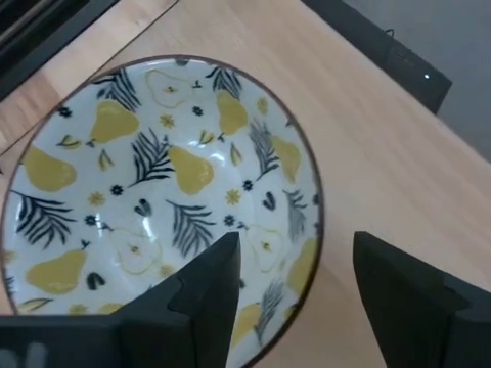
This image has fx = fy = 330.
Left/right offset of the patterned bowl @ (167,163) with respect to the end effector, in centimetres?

Left: 6 centimetres

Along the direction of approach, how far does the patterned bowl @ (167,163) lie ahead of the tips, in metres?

Approximately 0.06 metres

